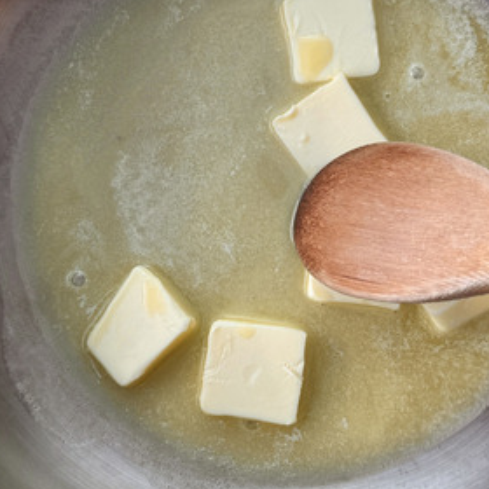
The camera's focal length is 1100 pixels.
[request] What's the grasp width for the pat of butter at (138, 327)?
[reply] approx. 1.3 in
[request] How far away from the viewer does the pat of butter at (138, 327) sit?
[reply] approx. 13.6 in
